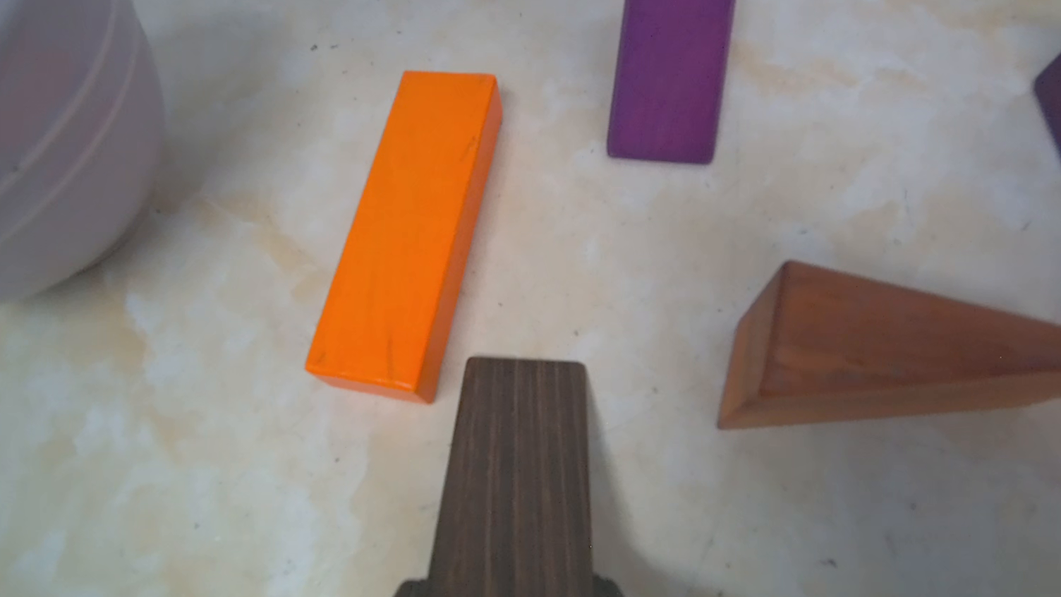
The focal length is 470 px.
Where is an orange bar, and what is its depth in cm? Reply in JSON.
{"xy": [382, 334], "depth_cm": 11.2}
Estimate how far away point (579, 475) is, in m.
0.096
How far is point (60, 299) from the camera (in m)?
0.147
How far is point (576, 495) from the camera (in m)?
0.094
